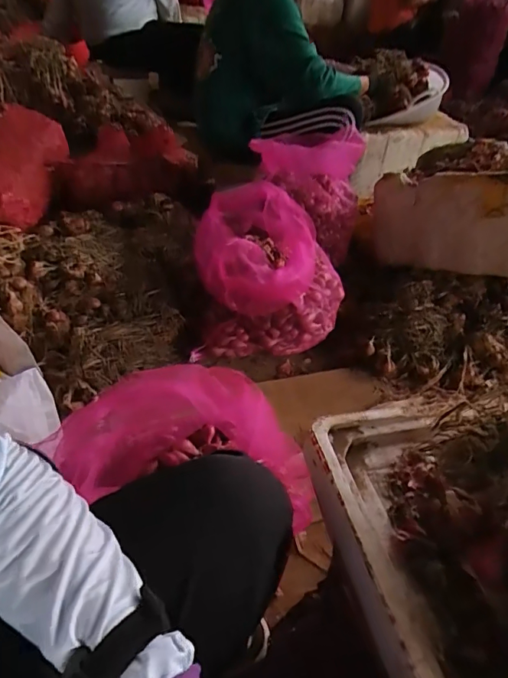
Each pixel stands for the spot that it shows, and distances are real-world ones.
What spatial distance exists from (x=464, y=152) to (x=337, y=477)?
1.40 metres

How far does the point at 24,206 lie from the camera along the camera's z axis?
116.1 centimetres

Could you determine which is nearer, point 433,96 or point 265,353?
point 265,353

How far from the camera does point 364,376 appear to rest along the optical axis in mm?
1121

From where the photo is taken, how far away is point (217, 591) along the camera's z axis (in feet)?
1.16

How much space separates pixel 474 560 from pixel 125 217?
4.036 feet

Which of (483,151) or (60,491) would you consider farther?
(483,151)

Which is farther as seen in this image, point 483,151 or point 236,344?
point 483,151

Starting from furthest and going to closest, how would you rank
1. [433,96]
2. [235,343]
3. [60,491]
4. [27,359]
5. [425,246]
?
[433,96]
[425,246]
[235,343]
[27,359]
[60,491]

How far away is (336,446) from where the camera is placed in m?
0.47

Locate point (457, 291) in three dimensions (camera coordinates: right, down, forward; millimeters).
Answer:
(580, -134, 1297)

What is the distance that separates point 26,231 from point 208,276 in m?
0.54

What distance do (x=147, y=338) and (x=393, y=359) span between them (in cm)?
59.1

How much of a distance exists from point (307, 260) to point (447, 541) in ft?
2.20

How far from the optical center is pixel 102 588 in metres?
0.28

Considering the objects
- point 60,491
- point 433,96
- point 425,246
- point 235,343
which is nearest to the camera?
point 60,491

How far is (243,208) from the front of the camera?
1.15 metres

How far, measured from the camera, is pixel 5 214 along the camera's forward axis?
3.746ft

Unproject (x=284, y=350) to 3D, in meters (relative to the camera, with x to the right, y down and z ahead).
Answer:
(0.077, 0.028, 1.139)

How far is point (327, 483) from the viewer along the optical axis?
0.44m

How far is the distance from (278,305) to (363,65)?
4.186 ft

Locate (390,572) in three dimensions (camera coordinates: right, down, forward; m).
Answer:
(0.117, 0.199, 0.390)

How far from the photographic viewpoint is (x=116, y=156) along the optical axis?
190.5 centimetres
